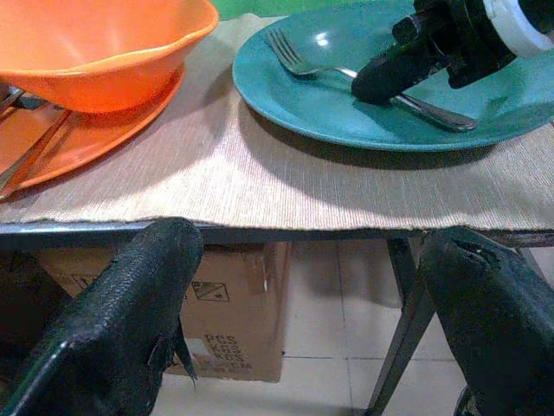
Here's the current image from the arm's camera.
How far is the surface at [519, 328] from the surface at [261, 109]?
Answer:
17.2cm
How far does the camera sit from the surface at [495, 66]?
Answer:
Approximately 17.9cm.
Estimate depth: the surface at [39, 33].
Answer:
27.3cm.
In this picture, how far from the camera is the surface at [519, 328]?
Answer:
Roughly 6.3cm.
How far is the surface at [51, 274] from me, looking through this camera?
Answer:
About 49.9cm.
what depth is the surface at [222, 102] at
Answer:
About 26.9cm from the camera.
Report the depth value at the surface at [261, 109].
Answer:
It's roughly 20.6cm from the lens.
